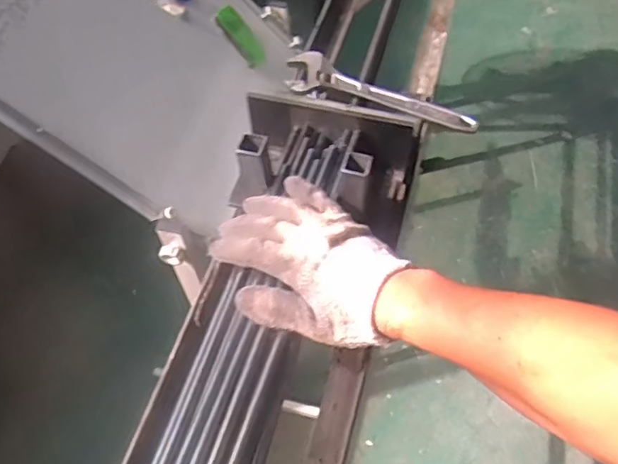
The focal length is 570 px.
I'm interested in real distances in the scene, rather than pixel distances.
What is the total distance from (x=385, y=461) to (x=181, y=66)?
1.011 metres

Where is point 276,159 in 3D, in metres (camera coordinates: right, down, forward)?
(-0.037, -0.082, 0.652)

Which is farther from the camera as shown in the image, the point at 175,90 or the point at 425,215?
the point at 425,215

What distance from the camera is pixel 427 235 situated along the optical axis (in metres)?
1.717

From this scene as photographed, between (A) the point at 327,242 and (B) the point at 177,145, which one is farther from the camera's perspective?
(B) the point at 177,145

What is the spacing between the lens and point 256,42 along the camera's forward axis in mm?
1025

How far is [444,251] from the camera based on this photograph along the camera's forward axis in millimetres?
1693

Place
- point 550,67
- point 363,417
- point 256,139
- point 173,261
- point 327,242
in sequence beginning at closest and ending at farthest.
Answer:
point 327,242
point 256,139
point 173,261
point 363,417
point 550,67

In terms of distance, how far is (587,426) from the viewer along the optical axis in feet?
1.190

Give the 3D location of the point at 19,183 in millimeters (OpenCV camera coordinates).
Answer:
(-851, -143, 1719)

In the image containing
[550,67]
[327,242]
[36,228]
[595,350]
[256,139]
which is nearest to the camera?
[595,350]

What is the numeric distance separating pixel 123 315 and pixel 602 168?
5.342 feet

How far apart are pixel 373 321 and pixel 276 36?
76.2 cm

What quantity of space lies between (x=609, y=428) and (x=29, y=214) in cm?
172.8

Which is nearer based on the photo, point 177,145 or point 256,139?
point 256,139

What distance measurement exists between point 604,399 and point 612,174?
1742mm

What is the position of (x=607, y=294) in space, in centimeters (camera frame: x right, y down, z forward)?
(85.3, 18.0, 159.1)

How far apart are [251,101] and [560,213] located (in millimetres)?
1438

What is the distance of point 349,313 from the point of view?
1.534 feet

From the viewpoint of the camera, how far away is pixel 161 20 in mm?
925

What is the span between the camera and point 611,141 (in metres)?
1.930

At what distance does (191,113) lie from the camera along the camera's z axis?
3.242 ft

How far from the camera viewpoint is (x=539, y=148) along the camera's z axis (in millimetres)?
1902
